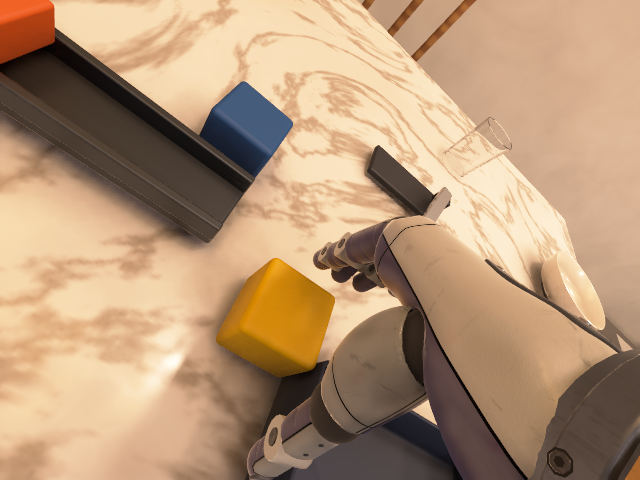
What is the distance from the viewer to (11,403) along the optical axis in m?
0.162

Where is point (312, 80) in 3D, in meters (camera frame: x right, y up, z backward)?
(-0.010, 0.223, -0.454)

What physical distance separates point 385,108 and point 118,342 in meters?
0.512

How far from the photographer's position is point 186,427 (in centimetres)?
20.0

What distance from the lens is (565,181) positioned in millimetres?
2490

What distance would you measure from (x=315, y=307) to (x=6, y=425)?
17.2 centimetres

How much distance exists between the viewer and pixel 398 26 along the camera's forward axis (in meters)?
0.910

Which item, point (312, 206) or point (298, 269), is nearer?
point (298, 269)

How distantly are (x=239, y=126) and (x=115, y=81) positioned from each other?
0.089m

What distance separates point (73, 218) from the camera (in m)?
0.212

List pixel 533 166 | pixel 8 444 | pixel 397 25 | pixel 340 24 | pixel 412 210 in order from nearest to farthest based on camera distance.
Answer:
pixel 8 444 → pixel 412 210 → pixel 340 24 → pixel 397 25 → pixel 533 166

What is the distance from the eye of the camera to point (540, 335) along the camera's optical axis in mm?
69

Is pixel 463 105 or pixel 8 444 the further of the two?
pixel 463 105

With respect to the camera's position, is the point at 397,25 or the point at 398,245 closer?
the point at 398,245

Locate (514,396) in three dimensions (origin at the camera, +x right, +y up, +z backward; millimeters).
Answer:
(38, -31, -64)

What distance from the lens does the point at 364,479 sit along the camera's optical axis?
0.248 metres

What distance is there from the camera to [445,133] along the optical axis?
2.184ft

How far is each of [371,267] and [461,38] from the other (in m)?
2.375

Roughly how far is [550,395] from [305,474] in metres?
0.218

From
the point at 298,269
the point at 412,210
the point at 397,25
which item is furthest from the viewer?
the point at 397,25

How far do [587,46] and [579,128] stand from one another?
20.75 inches

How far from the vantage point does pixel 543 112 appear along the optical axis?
2.196 meters

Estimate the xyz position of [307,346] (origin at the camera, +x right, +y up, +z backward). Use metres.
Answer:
(-0.008, -0.071, -0.215)
